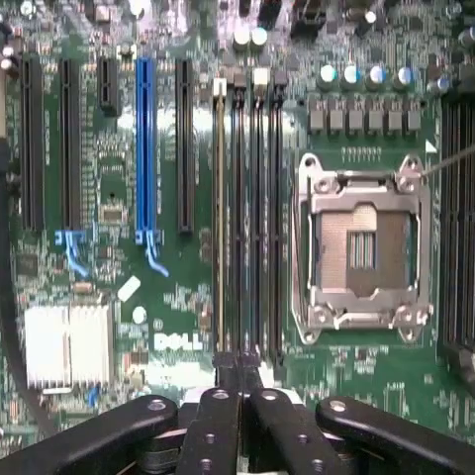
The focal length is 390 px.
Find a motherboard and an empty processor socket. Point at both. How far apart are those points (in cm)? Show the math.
Motherboard: pixel (192, 287), depth: about 21.4 cm
Empty processor socket: pixel (360, 247), depth: about 21.1 cm
Offset in the image plane: about 9.4 cm
Depth offset = 21.4 - 21.1 = 0.3 cm
Total distance = sqrt(offset in the image plane^2 + depth offset^2) = sqrt(9.4^2 + 0.3^2) = 9.4 cm
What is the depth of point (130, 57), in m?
0.210
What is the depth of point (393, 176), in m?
0.209
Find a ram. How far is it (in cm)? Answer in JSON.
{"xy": [219, 218], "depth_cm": 21.2}
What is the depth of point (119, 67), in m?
0.210
